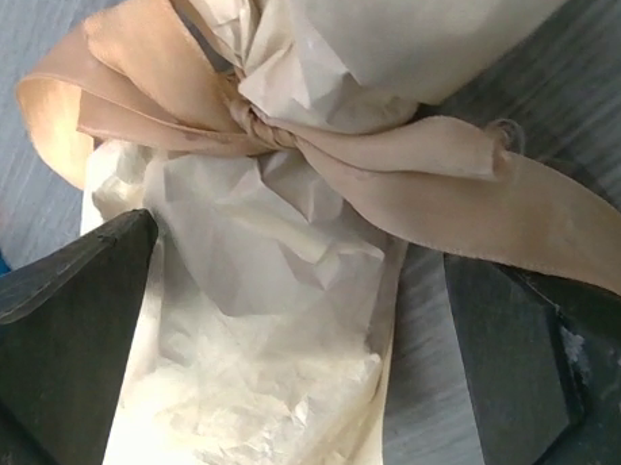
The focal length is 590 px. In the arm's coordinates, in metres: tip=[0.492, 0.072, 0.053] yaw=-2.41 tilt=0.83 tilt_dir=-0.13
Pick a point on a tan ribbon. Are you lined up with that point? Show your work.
Tan ribbon: at (433, 185)
Going straight down, the gripper lands at: (294, 231)
Offset right in the image ≈ 0.039 m
Offset up in the image ≈ 0.021 m
Image right, in the arm's axes = (cos(yaw), sin(yaw)) = (cos(-2.41), sin(-2.41)) = (-0.744, -0.668)
Image up, in the arm's axes = (-sin(yaw), cos(yaw)) = (0.668, -0.744)
Move = offset right × image right + offset up × image up = 0.039 × (-0.744, -0.668) + 0.021 × (0.668, -0.744) = (-0.015, -0.042) m
Target = tip + move = (0.492, 0.072) + (-0.015, -0.042) = (0.477, 0.030) m
Distance to move = √((-0.015)² + (-0.042)²) = 0.045 m
Lined up (within 0.02 m)? 0.045 ≥ 0.02, so no
